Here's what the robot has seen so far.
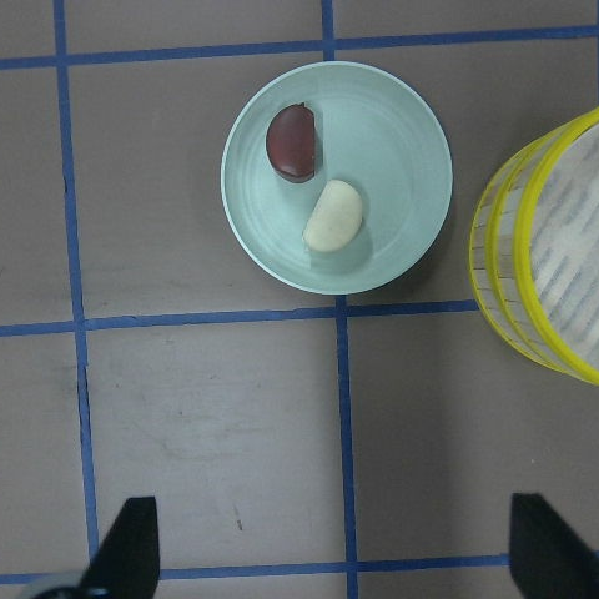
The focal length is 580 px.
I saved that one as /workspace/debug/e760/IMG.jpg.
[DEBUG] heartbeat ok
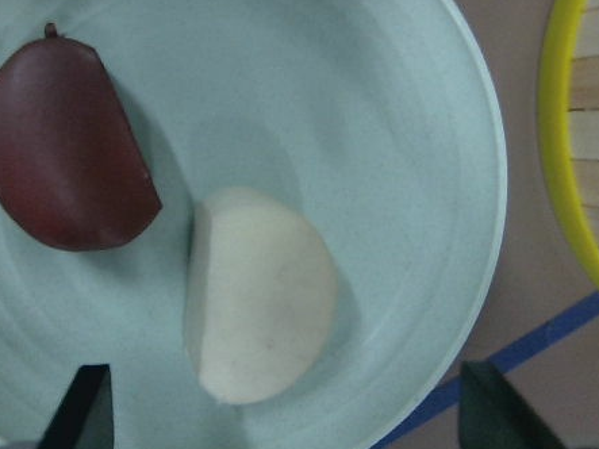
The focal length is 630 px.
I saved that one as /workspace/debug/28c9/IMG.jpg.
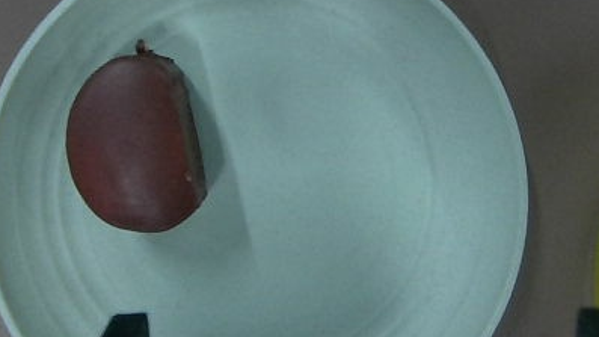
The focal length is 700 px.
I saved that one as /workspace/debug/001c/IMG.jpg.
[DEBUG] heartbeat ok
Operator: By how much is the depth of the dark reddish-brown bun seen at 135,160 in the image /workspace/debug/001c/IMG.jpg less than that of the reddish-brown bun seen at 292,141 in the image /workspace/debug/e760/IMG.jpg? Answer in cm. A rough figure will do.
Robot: 25 cm
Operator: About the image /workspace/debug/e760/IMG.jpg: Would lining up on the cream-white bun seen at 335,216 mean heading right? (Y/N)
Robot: Y
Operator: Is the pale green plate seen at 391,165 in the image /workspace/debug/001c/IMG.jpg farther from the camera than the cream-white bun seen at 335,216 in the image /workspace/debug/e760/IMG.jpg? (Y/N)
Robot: N
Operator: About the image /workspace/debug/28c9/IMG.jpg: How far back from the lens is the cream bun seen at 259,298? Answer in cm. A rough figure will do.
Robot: Approximately 18 cm
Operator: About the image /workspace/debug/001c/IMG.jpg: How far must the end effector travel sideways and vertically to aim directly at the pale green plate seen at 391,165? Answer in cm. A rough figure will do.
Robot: Right: 2 cm, up: 1 cm
